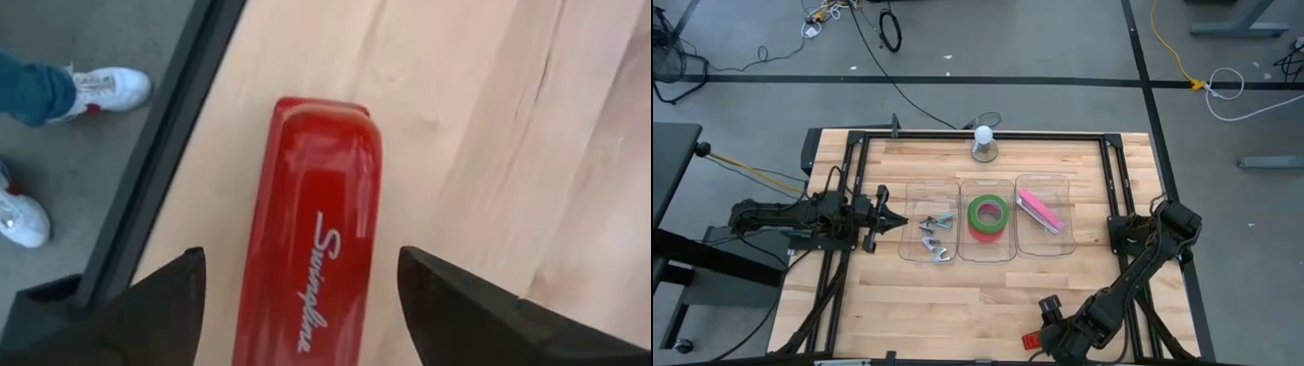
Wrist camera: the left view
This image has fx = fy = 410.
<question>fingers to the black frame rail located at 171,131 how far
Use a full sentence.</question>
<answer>The straight-line distance between the gripper tips and the black frame rail located at 171,131 is 8.7 cm.</answer>
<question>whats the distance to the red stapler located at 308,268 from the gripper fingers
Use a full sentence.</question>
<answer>Distance from the claw tips to the red stapler located at 308,268 is estimated at 0.5 cm.</answer>
